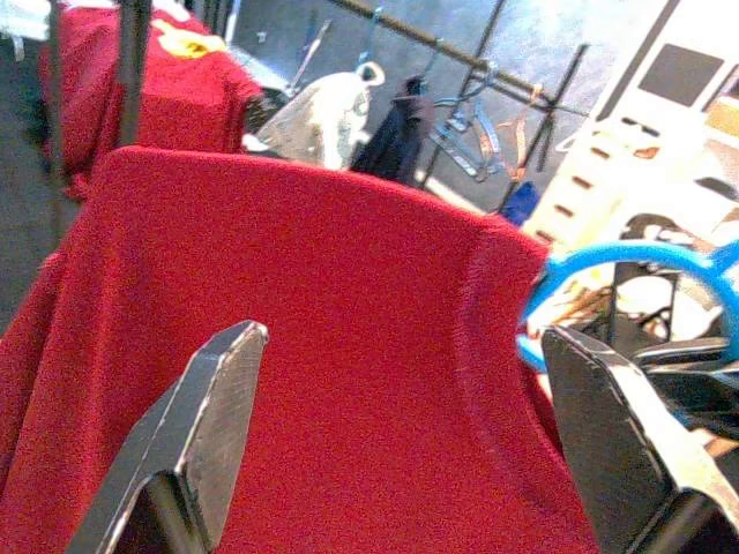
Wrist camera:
Question: Looking at this photo, what's the depth of the point at (706, 457), in centimeters? Format: JSON
Answer: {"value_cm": 6.9}

Question: Looking at this photo, what's the depth of the point at (59, 379), in centimeters? Format: JSON
Answer: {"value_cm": 18.1}

Question: Looking at this photo, what's the depth of the point at (51, 29), in centimeters? Format: JSON
Answer: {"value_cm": 78.6}

Question: Looking at this photo, what's the depth of the point at (483, 420), in centimeters? Format: JSON
Answer: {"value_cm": 13.3}

Question: Looking at this photo, what's the depth of the point at (97, 392), in centimeters? Format: JSON
Answer: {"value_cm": 17.0}

Question: Looking at this photo, what's the depth of the point at (550, 381), in centimeters? Format: JSON
Answer: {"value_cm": 10.1}

Question: what is distance of the point at (207, 429) to the camera
I need it in centimeters. Format: JSON
Answer: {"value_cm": 7.4}

